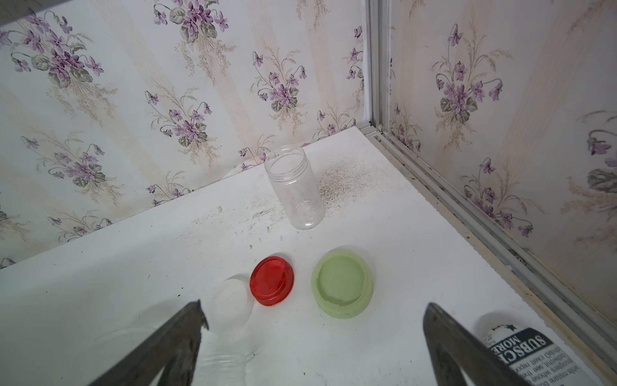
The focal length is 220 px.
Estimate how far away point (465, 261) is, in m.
0.278
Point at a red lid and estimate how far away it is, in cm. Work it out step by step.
Position in the image: (273, 272)
Edges: (254, 268), (288, 293)
Size in pixels = √((288 - 254)² + (293 - 268)²) = 42 px
Physical size ≈ 6.3 cm
Depth = focal length · physical size / size in pixels = 220 · 6.3 / 42 = 33.0 cm
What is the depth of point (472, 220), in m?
0.331
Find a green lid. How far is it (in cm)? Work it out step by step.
Position in the image: (341, 282)
Edges: (311, 284), (372, 284)
Size in pixels = 372 - 311 = 61 px
Physical size ≈ 7.9 cm
Depth = focal length · physical size / size in pixels = 220 · 7.9 / 61 = 28.5 cm
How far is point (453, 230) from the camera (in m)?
0.308
